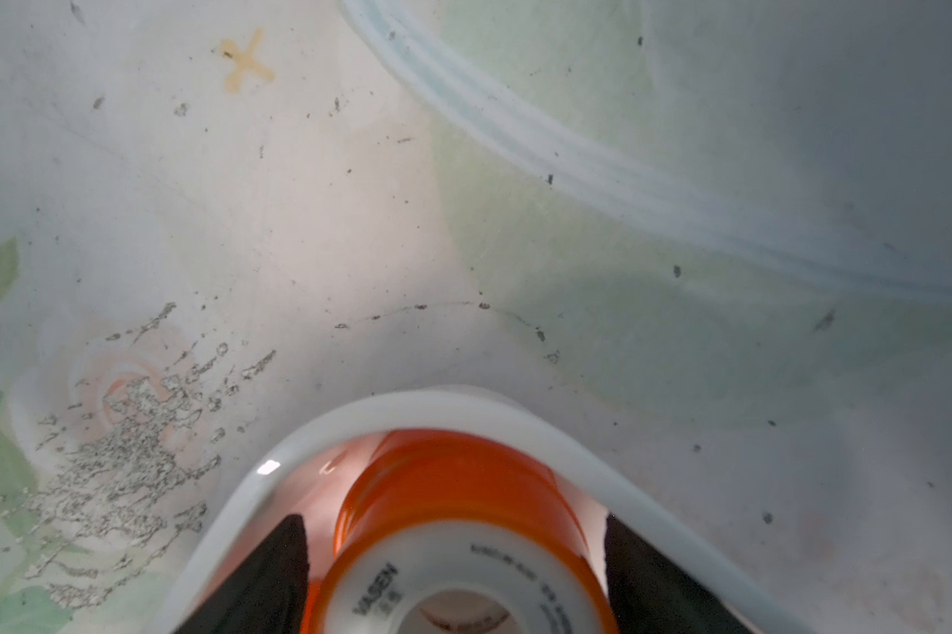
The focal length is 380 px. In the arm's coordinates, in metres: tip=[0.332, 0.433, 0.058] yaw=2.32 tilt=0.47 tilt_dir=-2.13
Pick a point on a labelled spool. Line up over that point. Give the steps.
Labelled spool: pixel (460, 551)
Spot straight below the gripper: (448, 526)
Offset right in the picture ≈ 0.005 m
Offset up in the picture ≈ 0.007 m, ignoring height (the point only appears below the landing spot because of the viewpoint)
Picture right, in the arm's axes = (cos(yaw), sin(yaw)) = (cos(2.32), sin(2.32)) = (-0.681, 0.732)
Picture up, in the arm's axes = (-sin(yaw), cos(yaw)) = (-0.732, -0.681)
Move = offset right × picture right + offset up × picture up = 0.005 × (-0.681, 0.732) + 0.007 × (-0.732, -0.681) = (-0.009, -0.001) m
Goal = tip + move = (0.332, 0.433) + (-0.009, -0.001) = (0.323, 0.432) m
Distance to move = √((-0.009)² + (-0.001)²) = 0.009 m
Lined up to begin with (within 0.02 m)? 0.009 < 0.02, so yes
